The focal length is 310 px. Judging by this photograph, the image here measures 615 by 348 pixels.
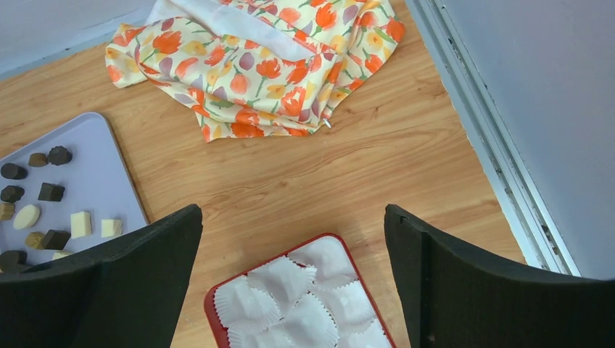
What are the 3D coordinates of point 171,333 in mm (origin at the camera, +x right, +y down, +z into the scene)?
(-50, 60, 116)

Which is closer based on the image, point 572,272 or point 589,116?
point 589,116

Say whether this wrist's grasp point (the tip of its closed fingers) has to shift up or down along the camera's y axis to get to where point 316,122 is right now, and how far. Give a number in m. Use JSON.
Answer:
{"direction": "up", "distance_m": 0.087}

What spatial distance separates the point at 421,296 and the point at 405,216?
0.032 meters

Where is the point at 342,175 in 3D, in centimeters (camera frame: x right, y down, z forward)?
(5.3, 0.5, 43.3)

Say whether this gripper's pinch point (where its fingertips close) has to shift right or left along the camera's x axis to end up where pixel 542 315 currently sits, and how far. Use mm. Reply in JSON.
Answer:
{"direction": "right", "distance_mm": 46}

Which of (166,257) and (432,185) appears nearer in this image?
(166,257)

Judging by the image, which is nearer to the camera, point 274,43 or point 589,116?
point 589,116

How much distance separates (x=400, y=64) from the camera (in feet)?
1.500

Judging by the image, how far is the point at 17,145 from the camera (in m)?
0.508

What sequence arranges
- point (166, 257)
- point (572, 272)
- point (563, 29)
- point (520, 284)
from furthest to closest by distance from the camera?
point (572, 272), point (563, 29), point (166, 257), point (520, 284)

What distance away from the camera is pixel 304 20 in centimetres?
44.3

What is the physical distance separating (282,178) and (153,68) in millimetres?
226

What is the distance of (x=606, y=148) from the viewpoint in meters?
0.320

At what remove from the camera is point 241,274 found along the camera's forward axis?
15.84 inches

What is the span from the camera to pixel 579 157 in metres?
0.355

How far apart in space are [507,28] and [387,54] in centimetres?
14.9

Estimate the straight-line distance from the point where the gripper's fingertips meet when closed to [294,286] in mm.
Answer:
264

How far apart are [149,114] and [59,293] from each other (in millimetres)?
484

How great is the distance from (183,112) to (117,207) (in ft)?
0.569

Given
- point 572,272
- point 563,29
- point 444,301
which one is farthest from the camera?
point 572,272

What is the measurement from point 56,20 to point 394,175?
57.7cm

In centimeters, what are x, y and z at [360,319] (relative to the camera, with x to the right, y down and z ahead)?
(6.8, 18.2, 38.3)

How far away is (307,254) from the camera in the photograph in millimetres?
403

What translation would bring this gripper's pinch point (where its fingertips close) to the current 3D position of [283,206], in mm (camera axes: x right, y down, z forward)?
(-23, 29, 285)

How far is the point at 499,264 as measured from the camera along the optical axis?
0.078 meters

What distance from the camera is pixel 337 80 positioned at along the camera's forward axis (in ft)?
1.448
